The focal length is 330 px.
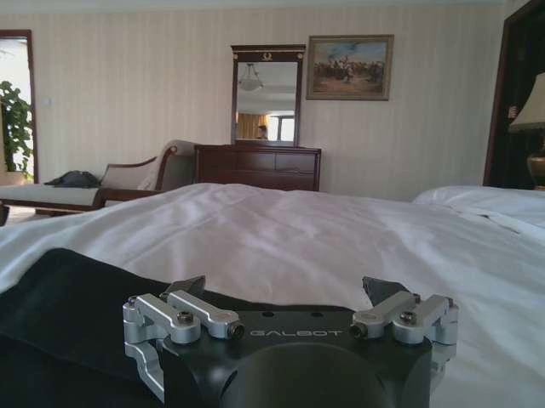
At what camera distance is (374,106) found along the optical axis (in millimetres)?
3281

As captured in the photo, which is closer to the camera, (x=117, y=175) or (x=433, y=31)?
(x=433, y=31)

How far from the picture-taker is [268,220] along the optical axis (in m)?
0.73

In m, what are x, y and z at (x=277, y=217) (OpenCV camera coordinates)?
(0.019, 0.025, 0.788)

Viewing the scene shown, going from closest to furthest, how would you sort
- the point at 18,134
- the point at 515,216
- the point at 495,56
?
the point at 515,216
the point at 495,56
the point at 18,134

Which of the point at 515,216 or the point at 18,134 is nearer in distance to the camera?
the point at 515,216

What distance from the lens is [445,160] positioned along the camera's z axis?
3.23 metres

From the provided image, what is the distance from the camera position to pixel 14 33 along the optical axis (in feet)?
12.31

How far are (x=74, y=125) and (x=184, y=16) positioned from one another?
1734 mm

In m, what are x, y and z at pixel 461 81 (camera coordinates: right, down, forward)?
(1.818, -1.189, 3.125)

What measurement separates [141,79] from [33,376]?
12.815 feet

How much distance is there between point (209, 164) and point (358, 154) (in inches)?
58.45

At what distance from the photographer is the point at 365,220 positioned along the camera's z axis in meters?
0.79

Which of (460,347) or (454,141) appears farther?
(454,141)

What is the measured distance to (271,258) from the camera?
46.6 centimetres

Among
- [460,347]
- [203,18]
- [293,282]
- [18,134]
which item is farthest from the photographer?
[18,134]

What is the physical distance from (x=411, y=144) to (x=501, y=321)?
10.642 ft

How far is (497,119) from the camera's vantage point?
3.00m

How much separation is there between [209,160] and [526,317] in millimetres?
2939

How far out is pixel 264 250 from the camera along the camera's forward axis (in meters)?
0.50

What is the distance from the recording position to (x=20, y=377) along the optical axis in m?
0.20

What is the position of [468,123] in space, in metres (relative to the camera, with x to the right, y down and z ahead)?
(1.909, -0.793, 3.158)

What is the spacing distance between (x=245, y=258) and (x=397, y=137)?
3.19m
